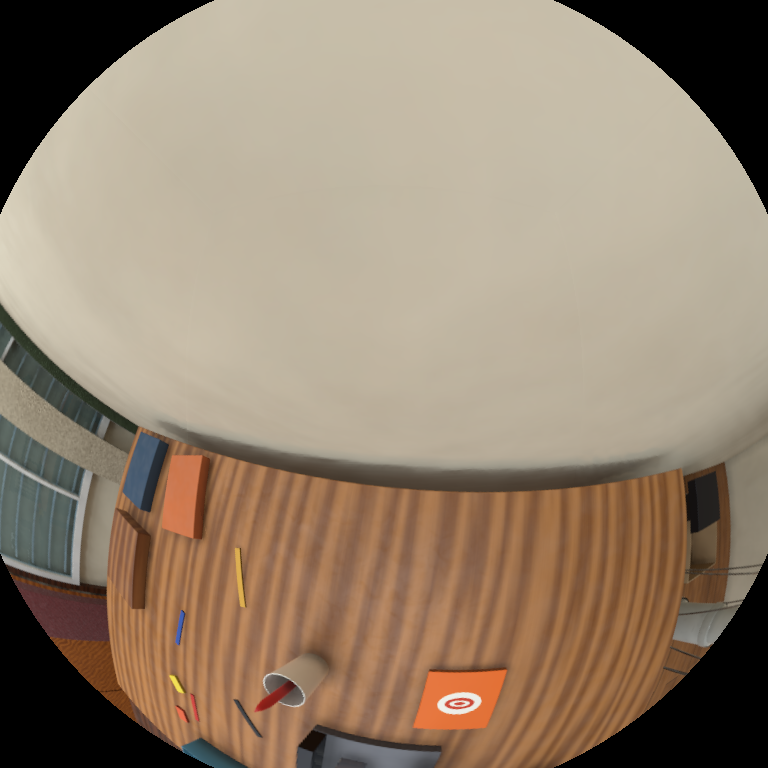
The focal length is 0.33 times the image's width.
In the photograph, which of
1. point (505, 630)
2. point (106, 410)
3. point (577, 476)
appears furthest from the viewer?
point (106, 410)

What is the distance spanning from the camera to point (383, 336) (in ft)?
0.536

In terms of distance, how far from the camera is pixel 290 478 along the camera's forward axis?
443 mm

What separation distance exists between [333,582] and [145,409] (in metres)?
0.761

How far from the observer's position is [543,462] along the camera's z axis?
372mm

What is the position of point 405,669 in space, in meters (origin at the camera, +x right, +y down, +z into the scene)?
(0.035, 0.464, 0.219)

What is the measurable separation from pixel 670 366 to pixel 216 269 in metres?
0.368

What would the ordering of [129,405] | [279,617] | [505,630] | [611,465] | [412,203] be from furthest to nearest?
1. [129,405]
2. [611,465]
3. [279,617]
4. [505,630]
5. [412,203]

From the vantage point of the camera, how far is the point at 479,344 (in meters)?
0.156

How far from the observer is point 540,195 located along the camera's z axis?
69mm

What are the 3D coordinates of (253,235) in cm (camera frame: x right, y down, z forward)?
(-6.8, -7.8, 10.4)

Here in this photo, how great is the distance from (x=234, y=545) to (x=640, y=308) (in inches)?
25.99

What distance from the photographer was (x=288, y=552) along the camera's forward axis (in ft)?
1.194

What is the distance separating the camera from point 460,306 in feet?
0.433

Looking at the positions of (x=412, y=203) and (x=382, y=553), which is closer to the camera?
(x=412, y=203)

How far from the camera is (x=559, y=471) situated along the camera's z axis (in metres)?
0.428

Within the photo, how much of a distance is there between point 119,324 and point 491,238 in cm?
37.9

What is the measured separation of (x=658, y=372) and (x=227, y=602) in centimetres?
75.0

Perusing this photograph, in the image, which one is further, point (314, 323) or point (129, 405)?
point (129, 405)

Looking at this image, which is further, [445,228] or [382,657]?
[382,657]

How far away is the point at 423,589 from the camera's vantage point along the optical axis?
0.302 m

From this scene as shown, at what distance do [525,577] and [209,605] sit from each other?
625 mm

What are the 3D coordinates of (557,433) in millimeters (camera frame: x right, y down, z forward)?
(217, 62, 261)
